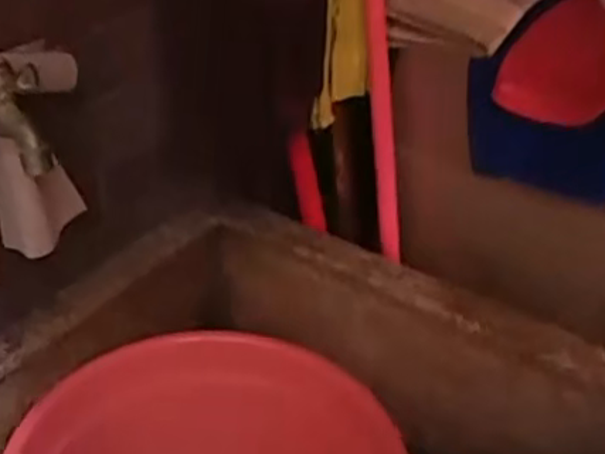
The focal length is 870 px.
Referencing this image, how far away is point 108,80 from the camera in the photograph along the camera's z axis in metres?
0.772

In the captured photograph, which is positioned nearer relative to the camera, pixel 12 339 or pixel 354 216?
pixel 12 339

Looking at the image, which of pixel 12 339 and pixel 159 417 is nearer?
pixel 12 339

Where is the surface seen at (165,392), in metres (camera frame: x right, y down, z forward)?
(-0.143, 0.171, 0.888)

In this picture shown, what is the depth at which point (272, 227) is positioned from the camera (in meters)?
0.910

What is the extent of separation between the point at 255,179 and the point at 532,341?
0.319m

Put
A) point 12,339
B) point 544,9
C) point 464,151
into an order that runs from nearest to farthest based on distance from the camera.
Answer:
1. point 12,339
2. point 544,9
3. point 464,151

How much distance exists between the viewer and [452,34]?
78.2cm

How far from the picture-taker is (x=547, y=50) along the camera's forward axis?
80.9 cm

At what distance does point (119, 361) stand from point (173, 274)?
0.441 feet

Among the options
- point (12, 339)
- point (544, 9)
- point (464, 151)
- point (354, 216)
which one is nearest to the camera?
point (12, 339)

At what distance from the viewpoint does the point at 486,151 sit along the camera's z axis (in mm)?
818

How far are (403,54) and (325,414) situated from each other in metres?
0.356

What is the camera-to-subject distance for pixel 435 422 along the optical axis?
2.920 feet

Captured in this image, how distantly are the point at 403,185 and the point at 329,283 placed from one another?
183mm

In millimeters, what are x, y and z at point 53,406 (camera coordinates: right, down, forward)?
(-243, 176, 823)

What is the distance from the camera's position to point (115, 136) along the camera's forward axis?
0.820m

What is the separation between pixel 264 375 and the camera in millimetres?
885

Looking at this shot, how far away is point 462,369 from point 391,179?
258mm

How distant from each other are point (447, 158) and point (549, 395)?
0.897 feet

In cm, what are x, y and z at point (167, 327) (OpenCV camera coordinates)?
(-15.6, 11.6, 99.6)

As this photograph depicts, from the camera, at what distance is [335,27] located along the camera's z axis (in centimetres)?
84.3

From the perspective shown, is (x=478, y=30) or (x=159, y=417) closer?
(x=478, y=30)
